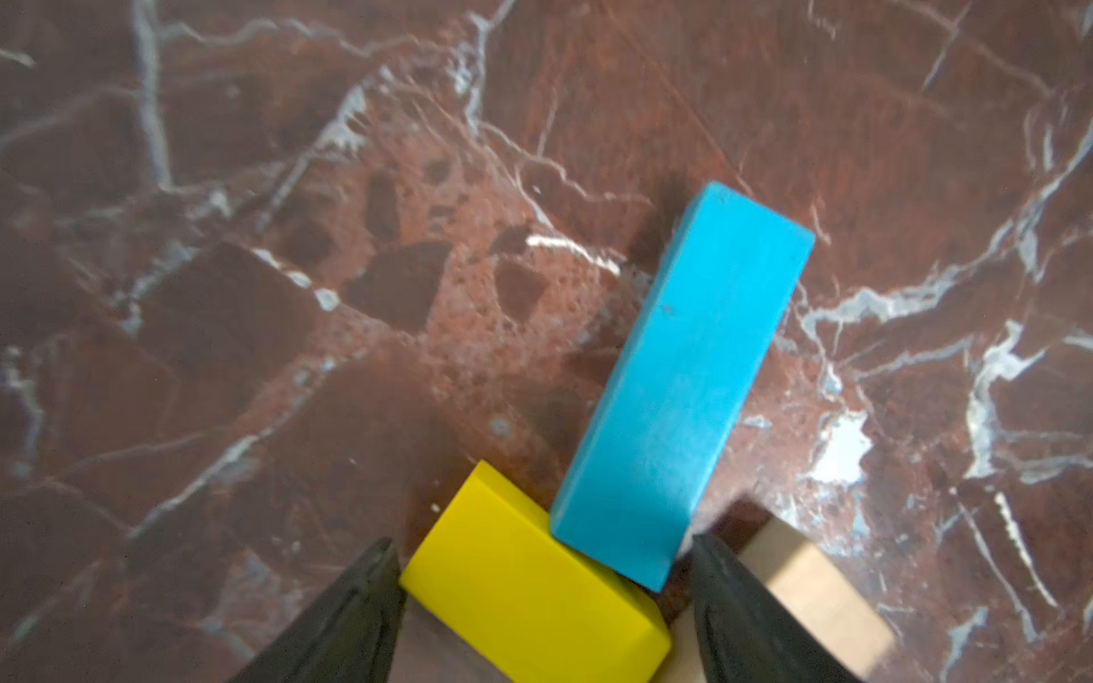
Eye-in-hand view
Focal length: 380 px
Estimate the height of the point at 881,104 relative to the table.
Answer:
The point at 881,104 is 0 millimeters above the table.
